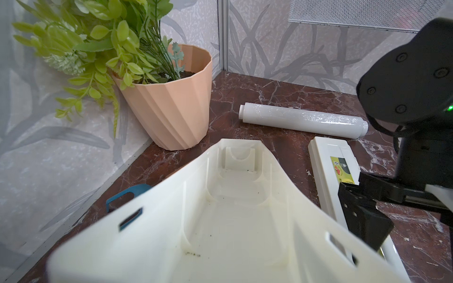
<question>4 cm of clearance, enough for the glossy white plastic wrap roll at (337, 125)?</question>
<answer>No.</answer>
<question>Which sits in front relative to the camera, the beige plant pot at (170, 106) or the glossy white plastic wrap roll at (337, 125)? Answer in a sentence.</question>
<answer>It's the beige plant pot.</answer>
